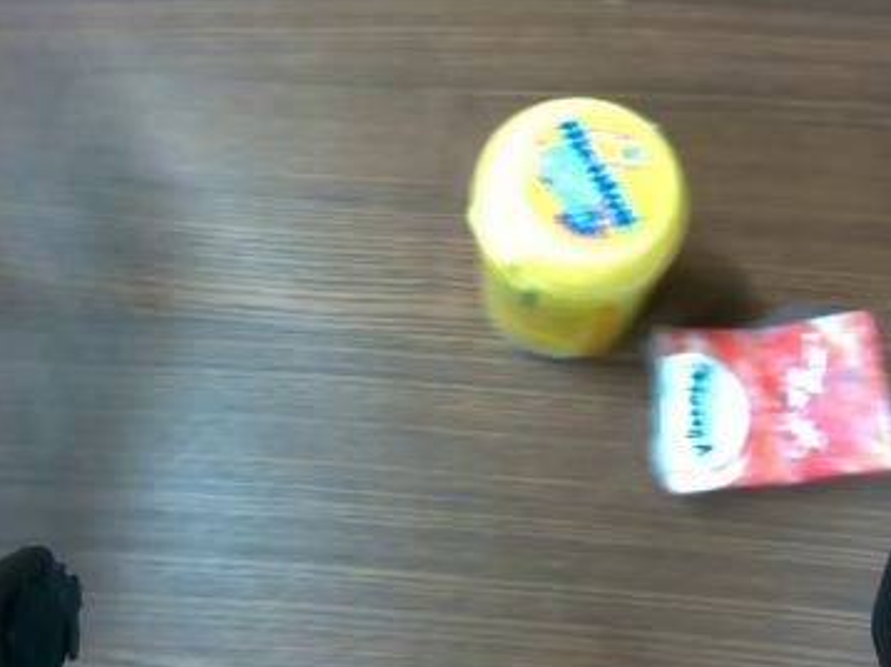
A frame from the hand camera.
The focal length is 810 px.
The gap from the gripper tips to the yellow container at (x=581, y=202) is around 129 millimeters.
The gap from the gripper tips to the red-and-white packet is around 185 millimeters.
